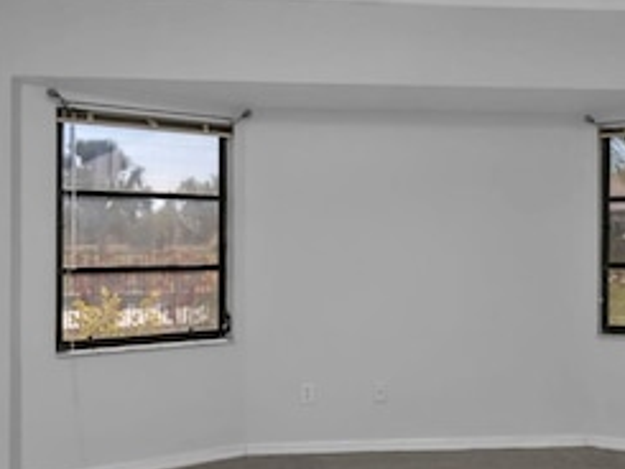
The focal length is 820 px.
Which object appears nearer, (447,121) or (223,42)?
(223,42)

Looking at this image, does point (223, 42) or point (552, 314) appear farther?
point (552, 314)

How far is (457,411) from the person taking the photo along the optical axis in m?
4.93

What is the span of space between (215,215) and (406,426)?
1.72 metres

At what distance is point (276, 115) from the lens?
16.3 feet

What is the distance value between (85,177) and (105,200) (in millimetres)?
161

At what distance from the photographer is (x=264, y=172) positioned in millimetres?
4975

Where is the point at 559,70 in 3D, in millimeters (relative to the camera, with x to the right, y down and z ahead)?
(1294, -857, 4126)

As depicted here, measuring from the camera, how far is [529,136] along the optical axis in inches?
194

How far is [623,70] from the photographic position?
4103 mm

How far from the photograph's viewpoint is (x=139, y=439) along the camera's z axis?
4.66 m

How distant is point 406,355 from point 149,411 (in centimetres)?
151

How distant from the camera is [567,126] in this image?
4.90 meters

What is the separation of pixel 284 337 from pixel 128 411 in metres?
0.96

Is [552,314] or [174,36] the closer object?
[174,36]

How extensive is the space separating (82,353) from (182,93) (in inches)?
57.8

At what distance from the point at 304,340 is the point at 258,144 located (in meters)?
1.21

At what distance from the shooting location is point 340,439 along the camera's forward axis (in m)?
4.95

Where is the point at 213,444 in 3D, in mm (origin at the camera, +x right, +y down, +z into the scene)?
(-555, 1228, 4874)

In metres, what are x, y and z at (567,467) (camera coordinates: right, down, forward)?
(1.43, 1.31, 4.39)

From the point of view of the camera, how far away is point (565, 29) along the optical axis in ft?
13.5
